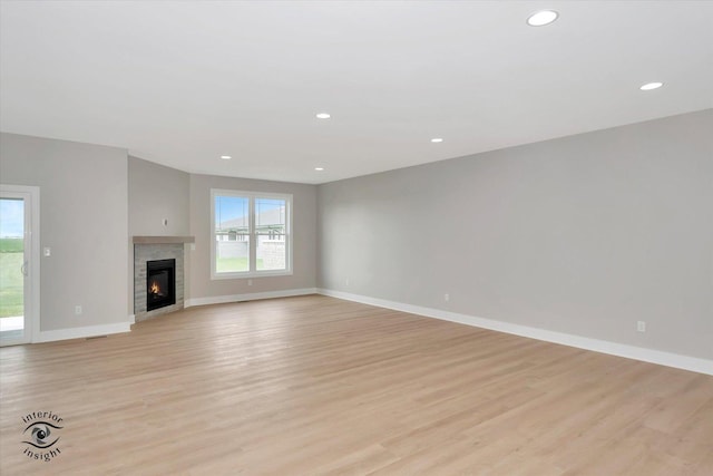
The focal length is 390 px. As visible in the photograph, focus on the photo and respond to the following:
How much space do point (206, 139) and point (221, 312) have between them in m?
3.30

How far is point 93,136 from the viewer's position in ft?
16.1

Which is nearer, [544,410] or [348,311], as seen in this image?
[544,410]

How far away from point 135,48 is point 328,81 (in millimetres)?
1352

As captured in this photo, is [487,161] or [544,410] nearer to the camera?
[544,410]

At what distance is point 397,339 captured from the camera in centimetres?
523

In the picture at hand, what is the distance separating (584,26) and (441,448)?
273 centimetres

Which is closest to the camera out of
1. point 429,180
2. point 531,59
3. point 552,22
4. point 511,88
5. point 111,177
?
point 552,22

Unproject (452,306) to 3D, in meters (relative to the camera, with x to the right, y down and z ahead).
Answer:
(1.57, 1.11, 6.39)

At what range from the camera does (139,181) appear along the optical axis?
632 cm

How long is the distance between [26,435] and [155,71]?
8.92ft

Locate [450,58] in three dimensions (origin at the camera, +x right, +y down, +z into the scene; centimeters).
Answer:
(66, -126, 276)

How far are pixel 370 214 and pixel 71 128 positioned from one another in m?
5.01

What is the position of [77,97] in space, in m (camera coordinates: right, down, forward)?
(-2.49, -1.25, 3.51)

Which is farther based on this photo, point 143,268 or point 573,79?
point 143,268

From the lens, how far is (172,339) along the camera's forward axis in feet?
17.1

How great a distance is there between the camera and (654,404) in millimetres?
3178

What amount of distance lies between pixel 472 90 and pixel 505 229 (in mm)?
2811

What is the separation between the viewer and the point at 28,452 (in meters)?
2.48

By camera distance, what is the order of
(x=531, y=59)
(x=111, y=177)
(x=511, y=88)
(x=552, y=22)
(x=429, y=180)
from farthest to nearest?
(x=429, y=180), (x=111, y=177), (x=511, y=88), (x=531, y=59), (x=552, y=22)

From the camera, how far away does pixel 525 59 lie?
2.79m

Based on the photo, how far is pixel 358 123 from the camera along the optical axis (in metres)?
4.34

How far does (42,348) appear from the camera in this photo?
4.73m
